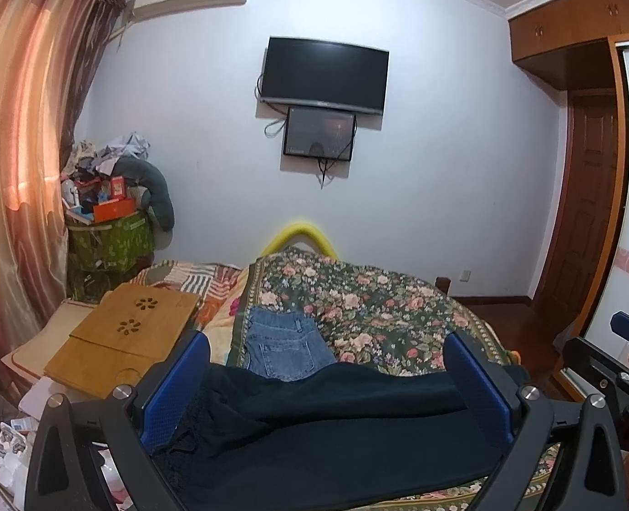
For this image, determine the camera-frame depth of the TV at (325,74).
About 137 cm.
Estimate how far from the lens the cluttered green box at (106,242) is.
About 121 cm.
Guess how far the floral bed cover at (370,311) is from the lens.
About 83 cm.
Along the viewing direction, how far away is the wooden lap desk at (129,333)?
About 62 cm.
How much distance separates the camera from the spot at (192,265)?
About 115 cm.
